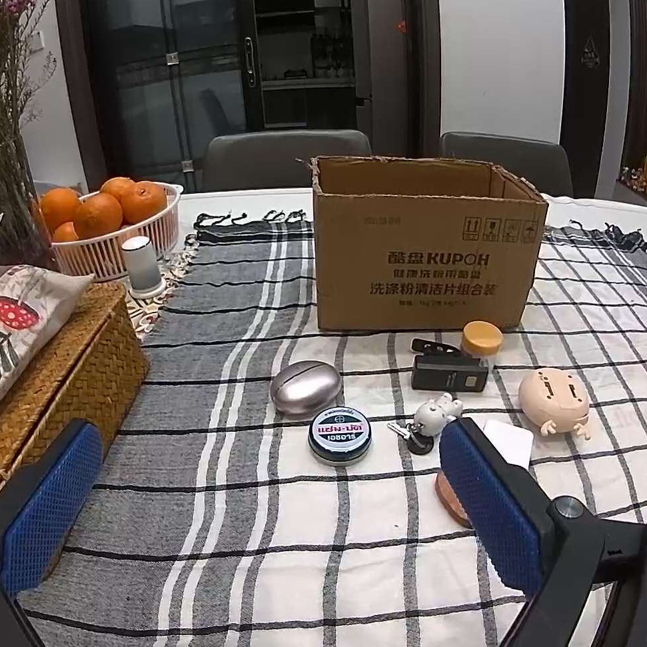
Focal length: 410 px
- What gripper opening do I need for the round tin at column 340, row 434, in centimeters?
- 4.9 centimeters, roughly.
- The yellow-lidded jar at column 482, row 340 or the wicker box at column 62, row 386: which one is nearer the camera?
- The wicker box is the nearer one.
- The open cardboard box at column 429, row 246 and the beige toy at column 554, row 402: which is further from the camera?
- I think the open cardboard box.
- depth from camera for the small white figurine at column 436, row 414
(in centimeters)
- About 28.8 centimeters.
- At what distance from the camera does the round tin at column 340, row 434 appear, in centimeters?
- I'd say 29.6 centimeters.
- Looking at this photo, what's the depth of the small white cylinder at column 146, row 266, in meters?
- Maybe 0.500 meters.
